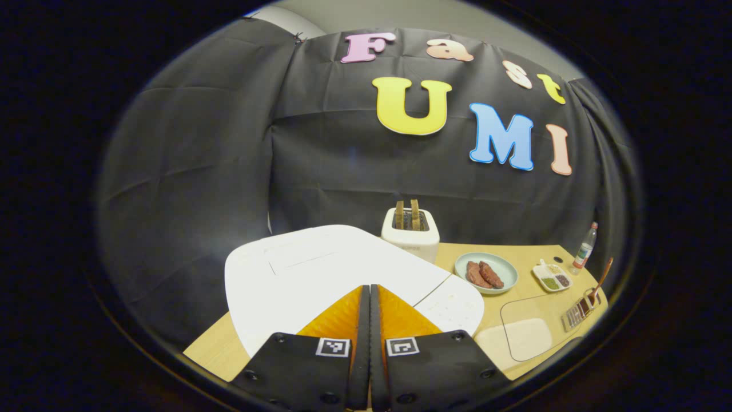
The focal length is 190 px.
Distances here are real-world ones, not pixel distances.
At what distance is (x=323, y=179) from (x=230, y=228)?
1.778 feet

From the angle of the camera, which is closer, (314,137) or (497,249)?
(497,249)

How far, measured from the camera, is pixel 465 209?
0.733 meters

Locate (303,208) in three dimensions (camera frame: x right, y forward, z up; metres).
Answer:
(-0.320, 0.888, 0.003)

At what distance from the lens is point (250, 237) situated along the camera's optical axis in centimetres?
82.0

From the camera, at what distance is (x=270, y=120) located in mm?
800

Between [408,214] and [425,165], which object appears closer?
[408,214]

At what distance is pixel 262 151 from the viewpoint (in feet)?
2.678

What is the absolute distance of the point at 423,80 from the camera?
60.9cm

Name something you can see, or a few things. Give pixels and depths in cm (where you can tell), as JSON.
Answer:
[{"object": "control panel", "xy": [452, 304]}, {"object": "white rice cooker", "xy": [320, 265]}, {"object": "white toaster", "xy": [409, 234], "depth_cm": 43.0}]

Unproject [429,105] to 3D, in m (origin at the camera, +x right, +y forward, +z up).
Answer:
(0.274, 0.639, 0.508)

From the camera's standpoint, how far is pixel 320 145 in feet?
2.589

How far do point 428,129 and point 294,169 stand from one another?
2.169 ft

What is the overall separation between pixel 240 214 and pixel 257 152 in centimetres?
36.9

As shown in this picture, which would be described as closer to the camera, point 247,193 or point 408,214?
point 408,214

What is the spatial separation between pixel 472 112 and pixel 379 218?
701mm

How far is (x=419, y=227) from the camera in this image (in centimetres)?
49.9

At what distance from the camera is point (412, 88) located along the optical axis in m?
0.637
